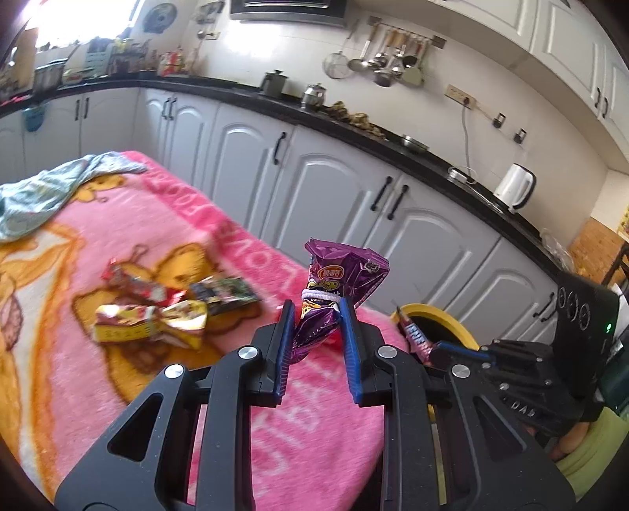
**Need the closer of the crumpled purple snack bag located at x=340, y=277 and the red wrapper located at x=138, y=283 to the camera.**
The crumpled purple snack bag.

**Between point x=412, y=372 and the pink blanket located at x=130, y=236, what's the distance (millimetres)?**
373 mm.

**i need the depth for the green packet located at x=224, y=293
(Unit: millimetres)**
258 mm.

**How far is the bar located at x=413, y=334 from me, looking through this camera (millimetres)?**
189 mm.

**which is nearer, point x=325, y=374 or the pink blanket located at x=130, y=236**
Point x=325, y=374.

